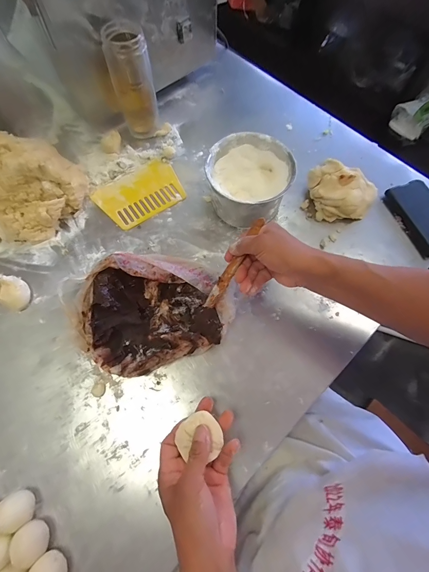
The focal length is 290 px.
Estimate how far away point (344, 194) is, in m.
0.520
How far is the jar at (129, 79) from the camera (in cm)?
57.7
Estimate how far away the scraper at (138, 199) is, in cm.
58.3
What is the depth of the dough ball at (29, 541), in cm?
36.8
